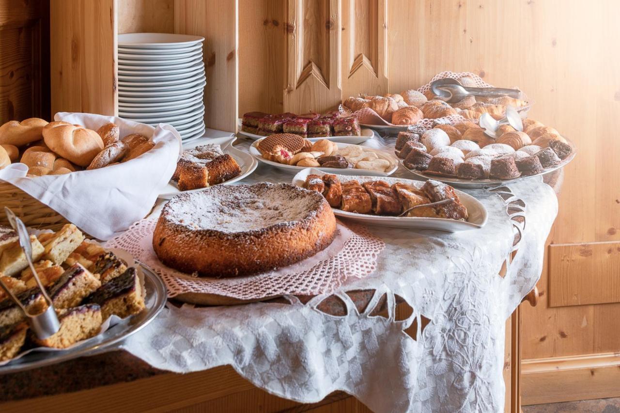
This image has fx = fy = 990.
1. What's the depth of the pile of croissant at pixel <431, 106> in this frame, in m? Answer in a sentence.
From the lens, the pile of croissant at pixel <431, 106> is about 2.35 m away.
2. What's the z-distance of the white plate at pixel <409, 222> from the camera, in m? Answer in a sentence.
The white plate at pixel <409, 222> sits 1.52 m from the camera.
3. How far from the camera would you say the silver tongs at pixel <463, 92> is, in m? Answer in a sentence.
The z-distance from the camera to the silver tongs at pixel <463, 92> is 2.52 m.
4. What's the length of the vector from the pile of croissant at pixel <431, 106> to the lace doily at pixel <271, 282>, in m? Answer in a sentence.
The pile of croissant at pixel <431, 106> and the lace doily at pixel <271, 282> sit about 1.13 m from each other.
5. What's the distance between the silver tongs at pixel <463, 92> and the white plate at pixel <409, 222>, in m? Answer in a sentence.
The straight-line distance between the silver tongs at pixel <463, 92> and the white plate at pixel <409, 222> is 1.08 m.
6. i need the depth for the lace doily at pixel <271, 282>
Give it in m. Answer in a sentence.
The scene depth at the lace doily at pixel <271, 282> is 1.33 m.
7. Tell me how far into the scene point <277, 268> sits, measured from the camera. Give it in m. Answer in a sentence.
The camera sees point <277, 268> at a depth of 1.36 m.
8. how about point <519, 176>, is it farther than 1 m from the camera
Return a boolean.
True
